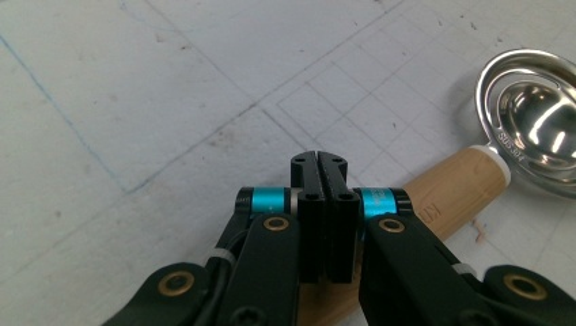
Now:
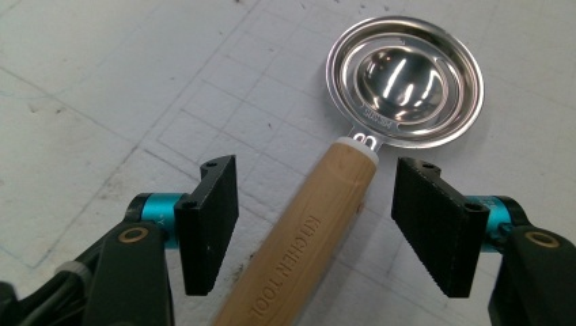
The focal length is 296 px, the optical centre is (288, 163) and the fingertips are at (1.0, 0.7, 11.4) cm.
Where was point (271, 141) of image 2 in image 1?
[393, 141]
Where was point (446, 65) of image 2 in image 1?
out of view
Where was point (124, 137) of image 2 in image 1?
[244, 92]
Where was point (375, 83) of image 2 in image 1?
[520, 119]
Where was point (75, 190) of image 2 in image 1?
[185, 128]
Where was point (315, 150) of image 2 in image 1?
[438, 163]
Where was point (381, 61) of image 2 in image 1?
[532, 97]
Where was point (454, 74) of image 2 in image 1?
out of view
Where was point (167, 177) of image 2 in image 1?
[282, 144]
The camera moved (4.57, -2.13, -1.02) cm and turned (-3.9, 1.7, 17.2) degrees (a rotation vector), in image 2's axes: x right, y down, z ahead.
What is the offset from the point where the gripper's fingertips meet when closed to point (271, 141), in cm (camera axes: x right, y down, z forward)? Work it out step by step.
In image 1: (393, 141)
Lens distortion: small
Without the rotation = (393, 141) rotated by (3.9, -1.7, -17.2) degrees = (370, 92)
Disparity in x = 370 - 271 = 99 px
Pixels from centre = 370 - 288 = 82 px
Depth = (focal length * move right - pixels from centre * move ahead) / disparity = (296 * 4.57 - 82 * (-1.02)) / 99 = (1352.72 - (-83.64)) / 99 = 1436.36 / 99 = 14.5 cm
Right of the camera = (x - centre x) * depth / focal length = (271 - 288) * 14.5 / 296 = -0.8 cm
Down from the camera = (y - centre y) * depth / focal length = (141 - 163) * 14.5 / 296 = -1.1 cm
From the fingertips = (right, down, depth) - fingertips = (-0.8, -1.1, 14.5) - (1.0, 0.7, 11.4) = (-1.8, -1.8, 3.1) cm
Is that point where the fingertips would close? no
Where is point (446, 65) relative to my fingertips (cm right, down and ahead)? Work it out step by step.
In image 1: out of view, so can't triangulate
Estimated depth ~ 14.9 cm
Right of the camera = (x - centre x) * depth / focal length = (446 - 288) * 14.9 / 296 = 8.0 cm
Down from the camera = (y - centre y) * depth / focal length = (65 - 163) * 14.9 / 296 = -4.9 cm
From the fingertips = (right, down, depth) - fingertips = (8.0, -4.9, 14.9) - (1.0, 0.7, 11.4) = (7.0, -5.6, 3.5) cm
Is that point where the fingertips would close? no
